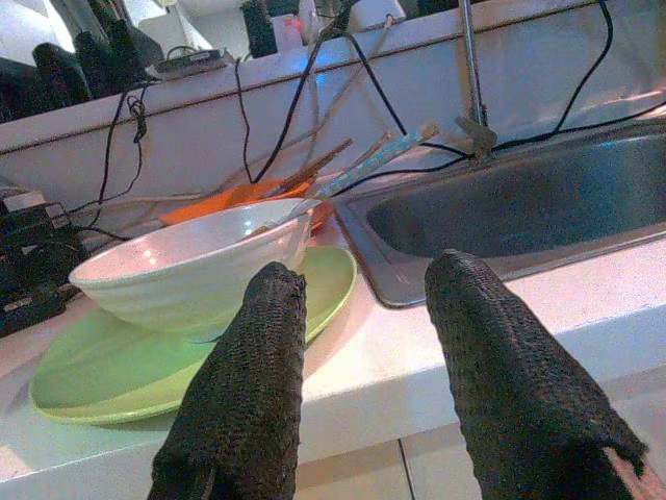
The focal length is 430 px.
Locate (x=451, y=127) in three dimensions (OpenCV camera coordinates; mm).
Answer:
(192, -209, 704)

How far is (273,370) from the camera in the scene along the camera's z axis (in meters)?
0.067

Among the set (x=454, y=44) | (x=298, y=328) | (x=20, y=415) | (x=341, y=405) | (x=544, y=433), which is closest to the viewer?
(x=544, y=433)

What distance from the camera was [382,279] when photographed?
1.096ft

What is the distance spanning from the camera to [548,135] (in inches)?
28.62

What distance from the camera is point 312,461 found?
23.1 centimetres

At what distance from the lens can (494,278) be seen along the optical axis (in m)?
0.085

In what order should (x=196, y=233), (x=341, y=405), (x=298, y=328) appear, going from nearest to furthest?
(x=298, y=328) → (x=341, y=405) → (x=196, y=233)

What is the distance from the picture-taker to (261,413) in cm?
6.1

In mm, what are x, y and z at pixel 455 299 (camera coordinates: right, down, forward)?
(24, 9, 84)

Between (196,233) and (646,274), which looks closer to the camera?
(646,274)

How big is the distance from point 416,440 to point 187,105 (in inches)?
23.73

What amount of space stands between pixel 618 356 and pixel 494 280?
0.191 m

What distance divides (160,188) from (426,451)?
0.605 m

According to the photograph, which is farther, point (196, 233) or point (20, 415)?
point (196, 233)

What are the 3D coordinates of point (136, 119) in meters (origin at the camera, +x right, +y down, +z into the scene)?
(-0.308, -0.206, 0.649)

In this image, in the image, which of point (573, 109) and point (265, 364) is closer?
point (265, 364)

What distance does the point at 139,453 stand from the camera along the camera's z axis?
0.207 metres

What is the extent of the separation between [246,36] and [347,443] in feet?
2.258

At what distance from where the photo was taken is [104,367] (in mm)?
275

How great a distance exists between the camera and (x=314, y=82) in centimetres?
65.9

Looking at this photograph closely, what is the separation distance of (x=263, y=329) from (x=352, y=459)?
0.192 m

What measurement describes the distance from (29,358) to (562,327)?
401 millimetres
